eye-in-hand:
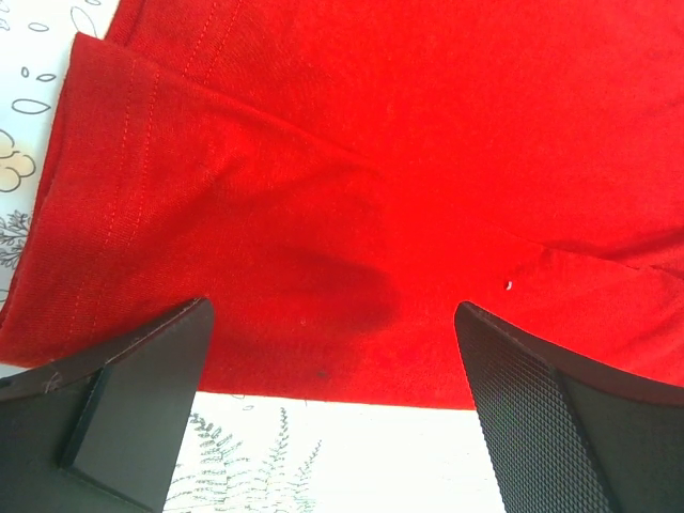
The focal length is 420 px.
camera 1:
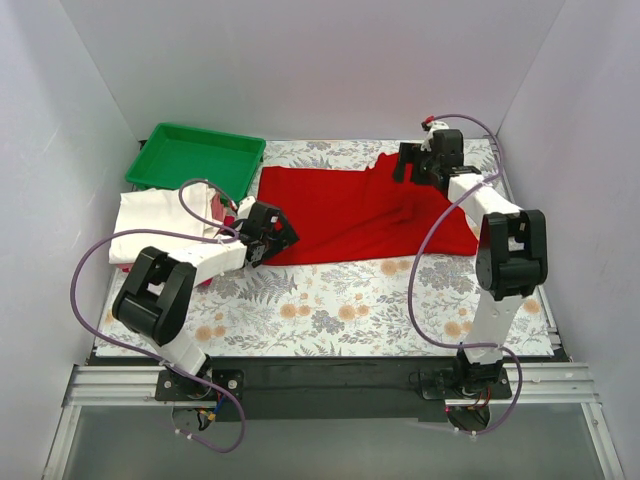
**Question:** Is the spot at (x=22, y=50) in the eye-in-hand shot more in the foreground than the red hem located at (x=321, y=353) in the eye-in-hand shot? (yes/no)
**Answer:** Yes.

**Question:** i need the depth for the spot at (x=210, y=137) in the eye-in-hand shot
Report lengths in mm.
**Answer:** 139 mm.

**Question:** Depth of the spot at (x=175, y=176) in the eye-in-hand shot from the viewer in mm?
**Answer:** 137 mm.

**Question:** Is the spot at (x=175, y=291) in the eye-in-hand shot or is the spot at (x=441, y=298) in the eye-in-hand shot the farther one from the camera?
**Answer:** The spot at (x=441, y=298) in the eye-in-hand shot.

